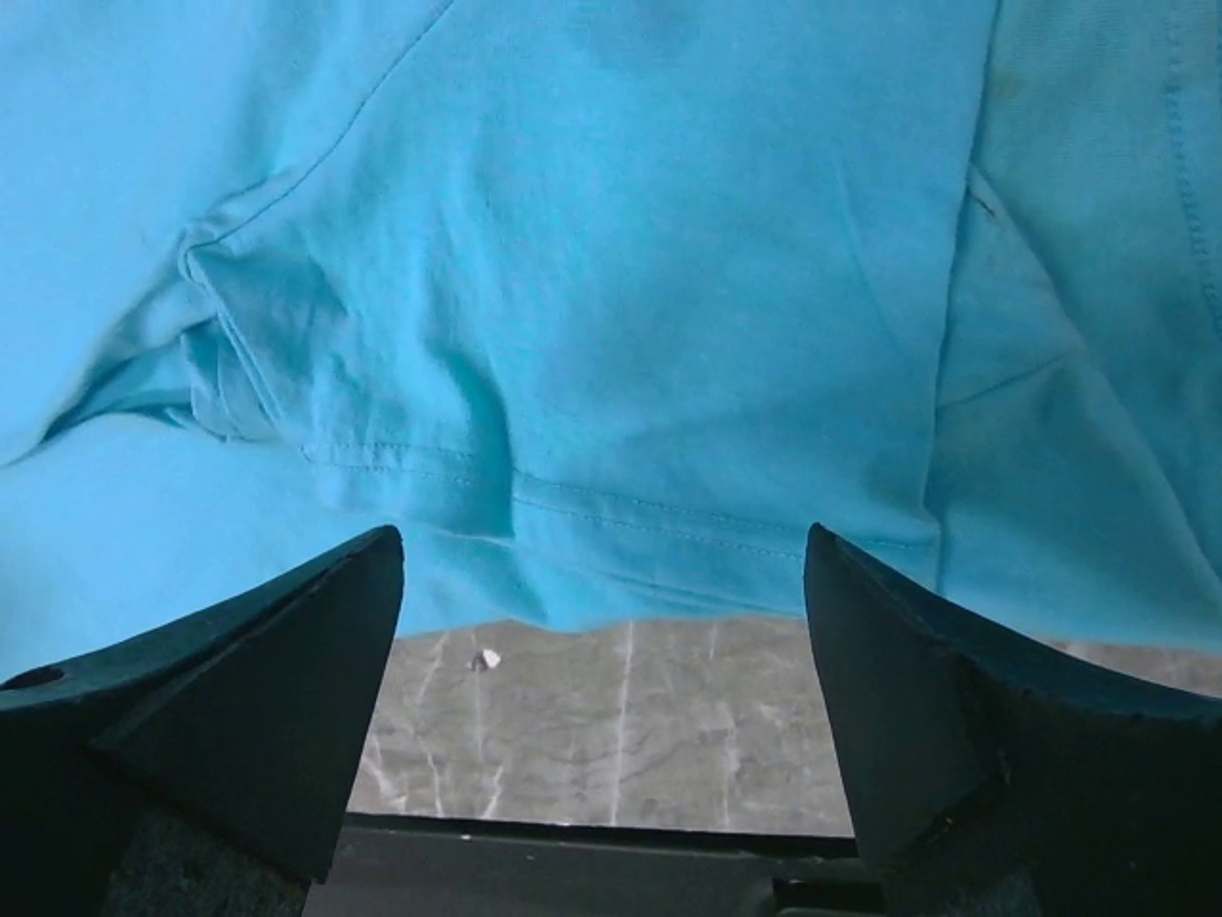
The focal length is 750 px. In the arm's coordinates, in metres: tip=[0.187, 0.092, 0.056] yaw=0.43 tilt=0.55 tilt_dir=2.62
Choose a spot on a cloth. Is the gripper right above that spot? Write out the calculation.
Cloth: pixel (596, 295)
Spot straight below the gripper: (658, 469)
Offset right in the image ≈ -0.017 m
Offset up in the image ≈ 0.040 m
Image right, in the arm's axes = (cos(yaw), sin(yaw)) = (cos(0.43), sin(0.43)) = (0.909, 0.417)
Image up, in the arm's axes = (-sin(yaw), cos(yaw)) = (-0.417, 0.909)
Move = offset right × image right + offset up × image up = -0.017 × (0.909, 0.417) + 0.040 × (-0.417, 0.909) = (-0.032, 0.029) m
Goal = tip + move = (0.187, 0.092) + (-0.032, 0.029) = (0.155, 0.121) m
Length of the move = √((-0.032)² + 0.029²) = 0.043 m
Lined up (within 0.02 m)? 0.043 ≥ 0.02, so no
